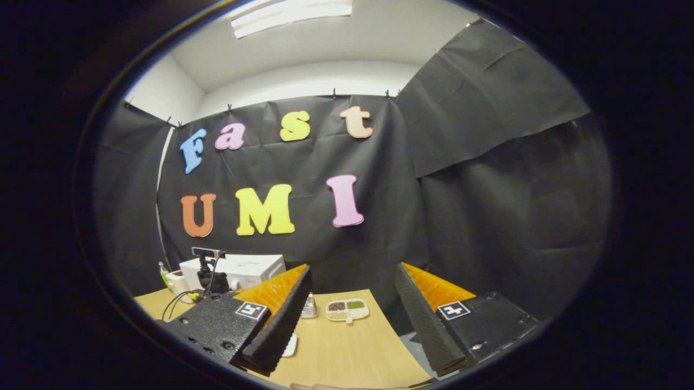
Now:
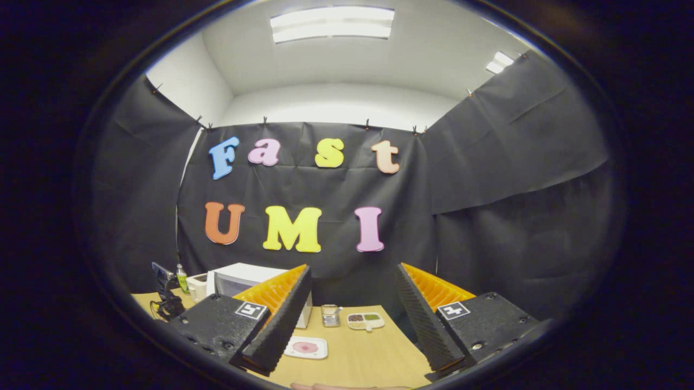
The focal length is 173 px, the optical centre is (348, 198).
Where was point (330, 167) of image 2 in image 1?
[297, 140]
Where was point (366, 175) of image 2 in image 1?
[336, 142]
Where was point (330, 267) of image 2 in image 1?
[306, 248]
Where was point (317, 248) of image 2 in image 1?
[291, 228]
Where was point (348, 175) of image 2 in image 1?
[317, 145]
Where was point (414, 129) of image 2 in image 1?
[386, 93]
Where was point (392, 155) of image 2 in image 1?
[364, 119]
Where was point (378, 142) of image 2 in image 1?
[346, 109]
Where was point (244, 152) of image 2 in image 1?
[211, 141]
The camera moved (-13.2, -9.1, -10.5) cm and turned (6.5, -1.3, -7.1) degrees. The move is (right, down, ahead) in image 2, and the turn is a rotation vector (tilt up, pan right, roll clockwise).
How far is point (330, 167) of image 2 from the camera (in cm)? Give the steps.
In image 1: (297, 140)
Lens distortion: too large to triangulate
Depth by eye ~ 112.7 cm
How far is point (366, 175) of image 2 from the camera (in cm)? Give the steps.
In image 1: (336, 142)
Lens distortion: too large to triangulate
Depth by eye ~ 112.7 cm
